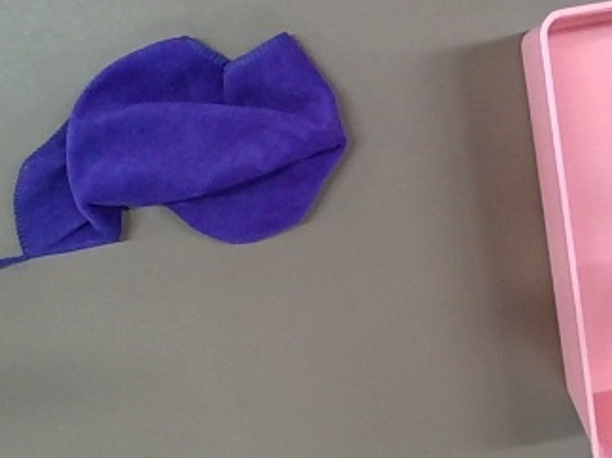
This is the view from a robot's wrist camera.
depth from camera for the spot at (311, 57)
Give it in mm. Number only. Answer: 547
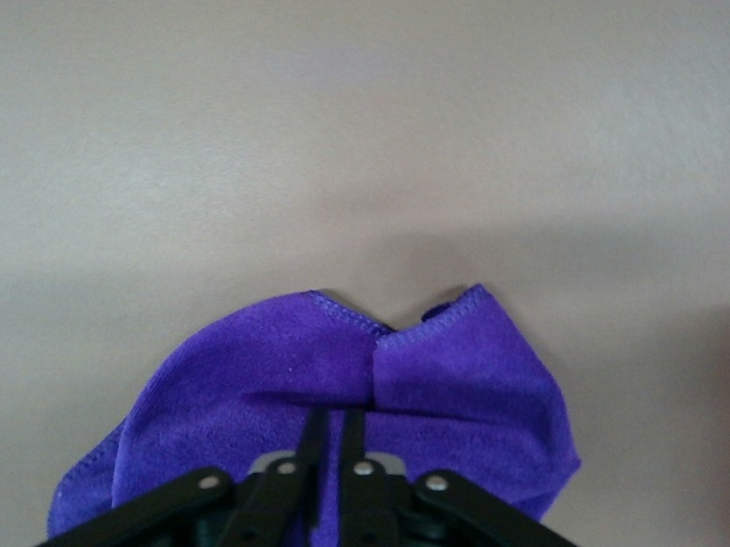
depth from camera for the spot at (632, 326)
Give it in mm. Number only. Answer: 199
